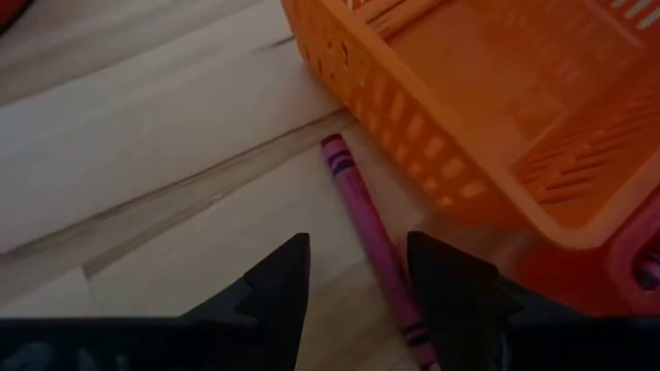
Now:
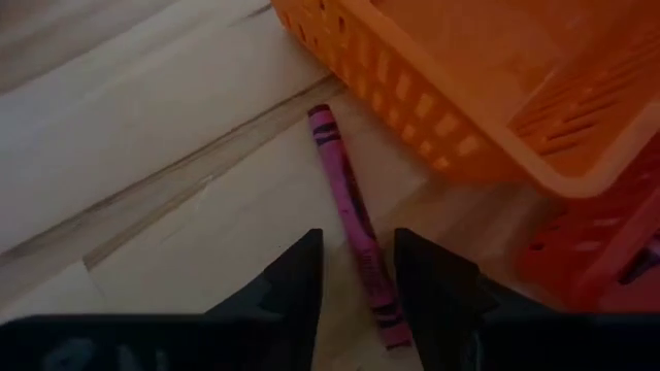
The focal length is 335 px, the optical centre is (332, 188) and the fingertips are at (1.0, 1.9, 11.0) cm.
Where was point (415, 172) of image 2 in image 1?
[419, 207]
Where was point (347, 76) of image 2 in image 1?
[359, 111]
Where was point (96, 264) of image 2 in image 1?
[95, 272]
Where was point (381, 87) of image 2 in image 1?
[391, 125]
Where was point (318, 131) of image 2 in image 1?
[332, 159]
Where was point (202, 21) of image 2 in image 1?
[226, 48]
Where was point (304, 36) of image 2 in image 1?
[322, 70]
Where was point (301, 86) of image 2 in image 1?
[314, 115]
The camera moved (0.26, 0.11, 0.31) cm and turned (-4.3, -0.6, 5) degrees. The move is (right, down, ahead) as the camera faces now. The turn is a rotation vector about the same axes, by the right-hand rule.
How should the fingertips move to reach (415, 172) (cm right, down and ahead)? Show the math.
In image 1: (419, 207)
Lens distortion: small
Without the rotation = (419, 207) rotated by (4.3, 0.6, -5) degrees = (423, 174)
Parallax in x = 423 - 415 = 8 px, too small to triangulate
Estimated depth: about 11.6 cm
Right of the camera = (x - centre x) * depth / focal length = (415 - 332) * 11.6 / 335 = 2.9 cm
Down from the camera = (y - centre y) * depth / focal length = (172 - 188) * 11.6 / 335 = -0.6 cm
From the fingertips = (right, down, depth) - fingertips = (2.9, -0.6, 11.6) - (1.0, 1.9, 11.0) = (1.9, -2.5, 0.6) cm
Between the fingers? no
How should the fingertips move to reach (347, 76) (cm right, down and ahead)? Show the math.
In image 1: (359, 111)
Lens distortion: small
Without the rotation = (359, 111) rotated by (4.3, 0.6, -5) degrees = (355, 82)
Parallax in x = 355 - 347 = 8 px, too small to triangulate
Estimated depth: about 10.8 cm
Right of the camera = (x - centre x) * depth / focal length = (347 - 332) * 10.8 / 335 = 0.5 cm
Down from the camera = (y - centre y) * depth / focal length = (76 - 188) * 10.8 / 335 = -3.6 cm
From the fingertips = (right, down, depth) - fingertips = (0.5, -3.6, 10.8) - (1.0, 1.9, 11.0) = (-0.5, -5.5, -0.2) cm
Between the fingers? no
